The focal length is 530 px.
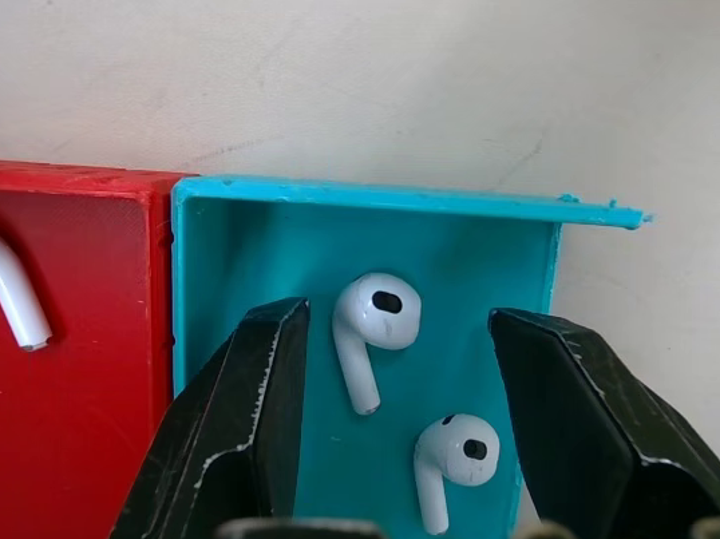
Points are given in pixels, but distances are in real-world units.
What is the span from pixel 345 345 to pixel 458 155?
1.75 inches

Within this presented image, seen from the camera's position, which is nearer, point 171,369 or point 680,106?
point 171,369

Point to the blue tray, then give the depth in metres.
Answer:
(250, 256), 0.106 metres

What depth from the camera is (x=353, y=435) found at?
0.112 metres

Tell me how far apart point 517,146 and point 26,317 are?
0.101 meters

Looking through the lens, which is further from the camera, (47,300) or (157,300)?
(47,300)

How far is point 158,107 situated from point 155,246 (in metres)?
0.039

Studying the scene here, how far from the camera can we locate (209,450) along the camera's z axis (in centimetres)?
6.0

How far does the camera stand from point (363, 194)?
0.075 m

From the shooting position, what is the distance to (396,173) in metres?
0.107

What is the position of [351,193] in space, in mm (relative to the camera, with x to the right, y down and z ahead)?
(-1, -11, 75)

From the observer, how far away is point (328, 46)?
10.3cm

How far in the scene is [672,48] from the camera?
0.107 meters

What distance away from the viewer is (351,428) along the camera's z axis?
0.112 m

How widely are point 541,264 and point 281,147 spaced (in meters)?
0.057

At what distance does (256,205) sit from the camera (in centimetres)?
10.5

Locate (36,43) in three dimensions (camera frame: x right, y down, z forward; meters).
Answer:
(-0.060, -0.042, 0.099)

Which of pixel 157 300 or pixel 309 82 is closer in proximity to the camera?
pixel 157 300
